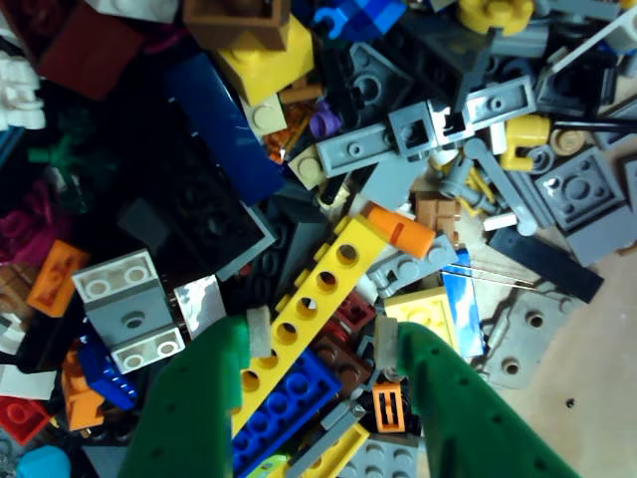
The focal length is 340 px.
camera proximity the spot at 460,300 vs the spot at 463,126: the spot at 463,126
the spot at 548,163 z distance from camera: 124 millimeters
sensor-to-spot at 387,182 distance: 122 millimeters
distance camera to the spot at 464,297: 146 millimeters
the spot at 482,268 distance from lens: 145 millimeters
